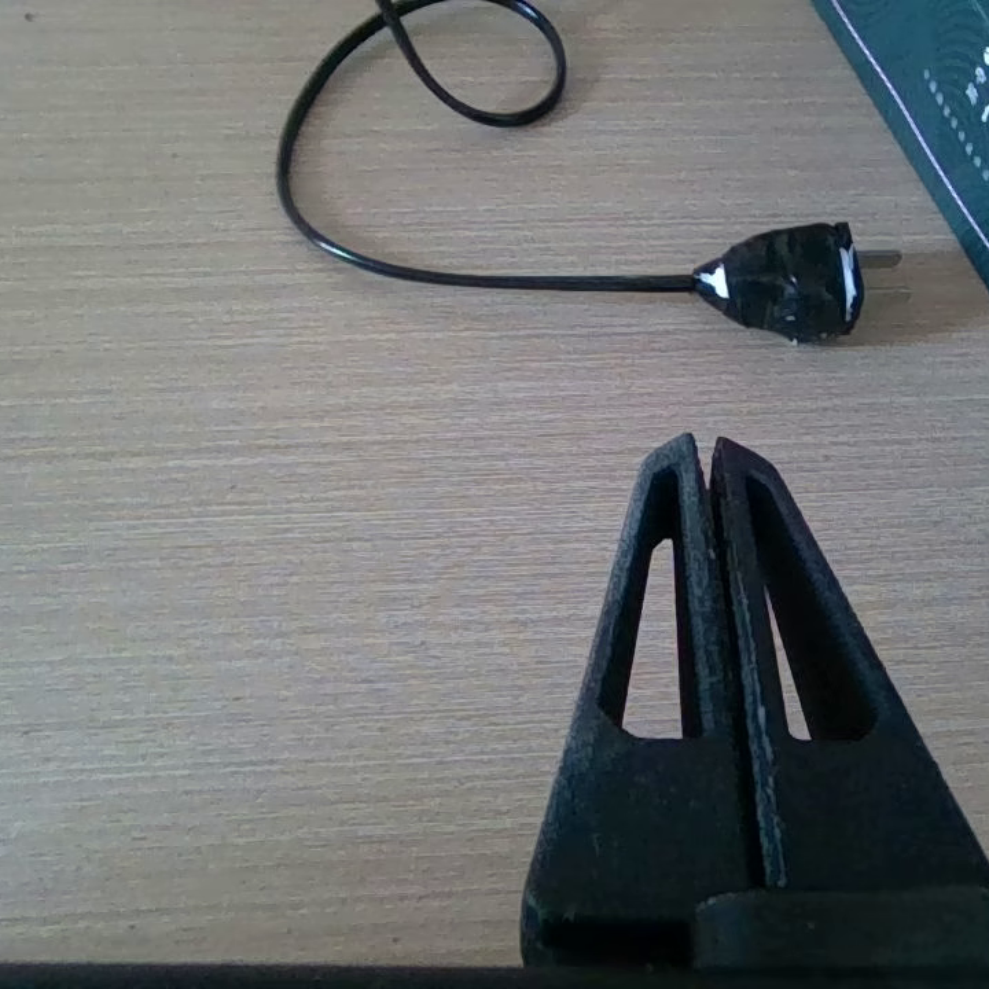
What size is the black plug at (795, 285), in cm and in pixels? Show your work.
Real size ~ 4.6 cm
Edges: (707, 301), (860, 275)
Apparent size = sqrt((860 - 707)**2 + (301 - 275)**2) = 155 px
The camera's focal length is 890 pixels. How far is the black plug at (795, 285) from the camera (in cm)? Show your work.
Depth = focal length * real size / apparent size = 890 * 4.6 / 155 = 26.4 cm
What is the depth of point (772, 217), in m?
0.29
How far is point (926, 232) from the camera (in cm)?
29.3
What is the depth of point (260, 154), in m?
0.29
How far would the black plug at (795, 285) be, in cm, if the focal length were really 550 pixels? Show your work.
Depth = focal length * real size / apparent size = 550 * 4.6 / 155 = 16.3 cm
